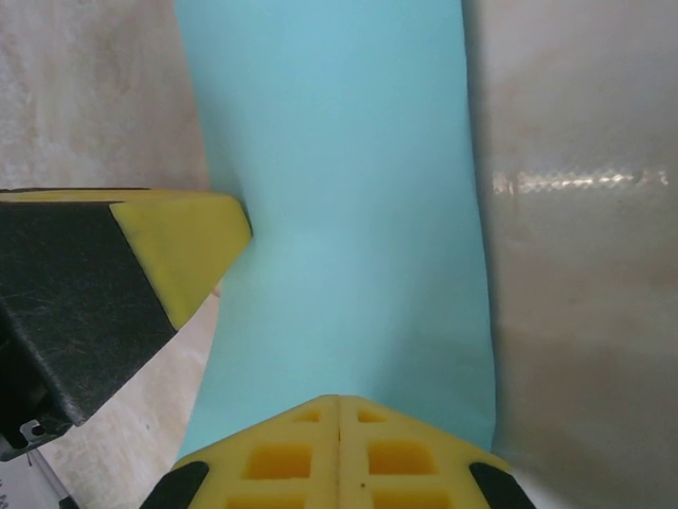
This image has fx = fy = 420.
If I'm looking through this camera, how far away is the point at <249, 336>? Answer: Looks like 14.4 cm.
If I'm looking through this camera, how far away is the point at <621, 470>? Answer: Looks like 7.4 cm.
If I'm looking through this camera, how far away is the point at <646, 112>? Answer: Looks like 6.2 cm.
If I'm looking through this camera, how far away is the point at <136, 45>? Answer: Looks like 15.5 cm.
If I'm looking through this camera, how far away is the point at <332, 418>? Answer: Looks like 7.8 cm.
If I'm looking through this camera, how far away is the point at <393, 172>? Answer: Looks like 9.3 cm.
